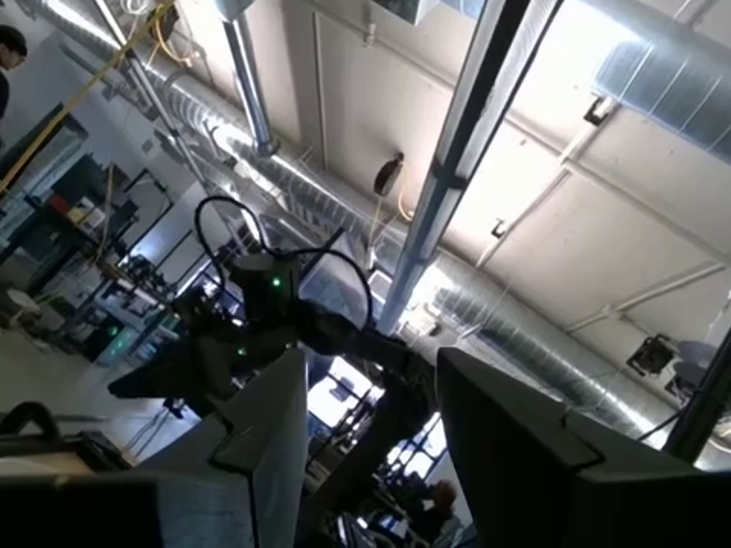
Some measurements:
pixel x=690, y=414 depth estimate (feet) ... 2.5
pixel x=29, y=111 depth estimate (feet) ... 14.4
pixel x=338, y=110 depth estimate (feet) ... 12.2
